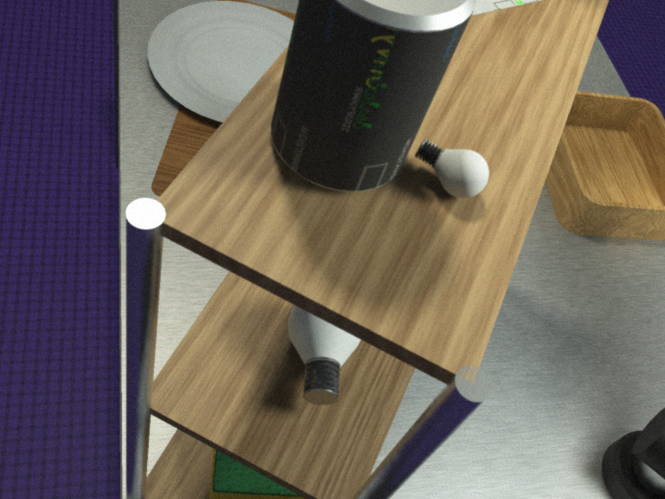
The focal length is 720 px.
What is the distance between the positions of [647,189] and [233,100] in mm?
645

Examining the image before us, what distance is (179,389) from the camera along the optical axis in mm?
522

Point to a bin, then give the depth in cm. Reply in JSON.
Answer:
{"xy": [615, 170], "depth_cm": 112.6}

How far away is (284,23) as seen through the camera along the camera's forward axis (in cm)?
113.1

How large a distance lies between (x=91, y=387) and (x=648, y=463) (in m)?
1.023

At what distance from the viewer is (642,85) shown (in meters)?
2.400

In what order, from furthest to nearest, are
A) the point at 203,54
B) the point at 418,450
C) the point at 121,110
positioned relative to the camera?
the point at 203,54, the point at 121,110, the point at 418,450

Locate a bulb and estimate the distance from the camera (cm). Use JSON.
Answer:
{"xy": [319, 354], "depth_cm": 51.8}

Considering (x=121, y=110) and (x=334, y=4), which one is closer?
(x=334, y=4)

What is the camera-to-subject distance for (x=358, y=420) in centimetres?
54.0

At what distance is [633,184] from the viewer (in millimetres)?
1116

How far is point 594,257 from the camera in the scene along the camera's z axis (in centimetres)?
101.3

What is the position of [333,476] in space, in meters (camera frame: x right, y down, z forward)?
(0.001, 0.161, 0.511)

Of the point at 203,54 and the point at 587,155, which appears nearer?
the point at 203,54

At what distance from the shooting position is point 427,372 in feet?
1.092

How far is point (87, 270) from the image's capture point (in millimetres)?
1537

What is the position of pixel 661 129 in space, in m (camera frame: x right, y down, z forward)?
(0.508, -0.185, 1.115)

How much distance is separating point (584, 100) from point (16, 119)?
1.299 m

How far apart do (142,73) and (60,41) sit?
3.417ft

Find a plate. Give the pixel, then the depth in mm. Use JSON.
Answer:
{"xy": [216, 53], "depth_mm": 1070}
